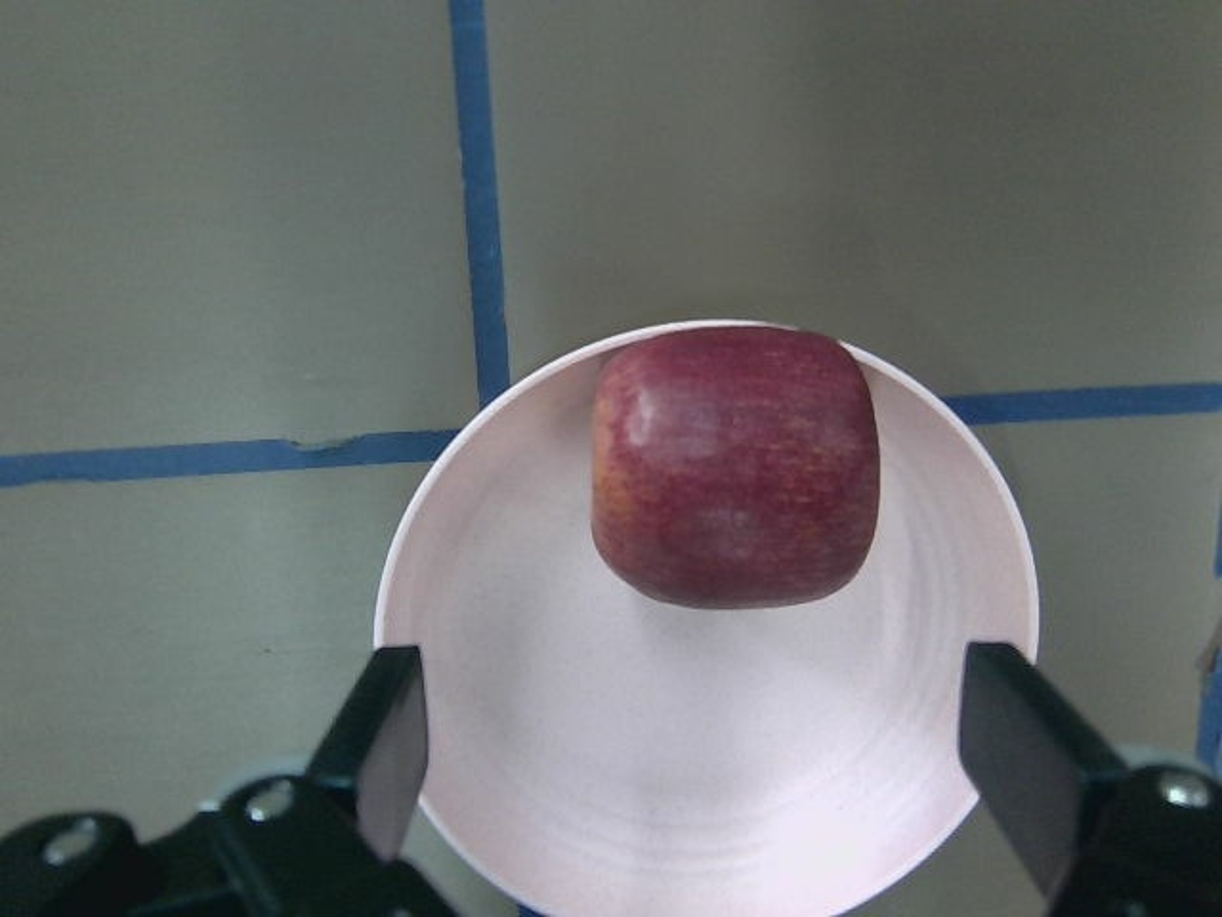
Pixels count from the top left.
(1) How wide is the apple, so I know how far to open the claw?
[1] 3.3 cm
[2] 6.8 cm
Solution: [2]
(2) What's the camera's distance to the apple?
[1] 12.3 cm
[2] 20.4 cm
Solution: [2]
